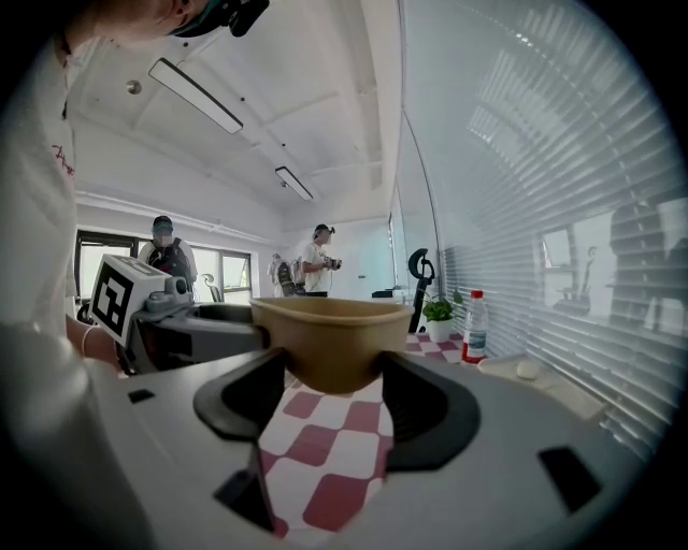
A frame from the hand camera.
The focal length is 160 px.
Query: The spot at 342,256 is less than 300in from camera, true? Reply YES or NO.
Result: YES
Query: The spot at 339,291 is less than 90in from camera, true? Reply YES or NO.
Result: NO
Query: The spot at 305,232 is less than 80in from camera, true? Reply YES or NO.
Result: NO
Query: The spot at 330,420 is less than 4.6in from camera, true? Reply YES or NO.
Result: NO
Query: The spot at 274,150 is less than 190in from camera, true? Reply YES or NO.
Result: YES
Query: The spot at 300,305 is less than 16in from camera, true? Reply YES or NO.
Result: YES
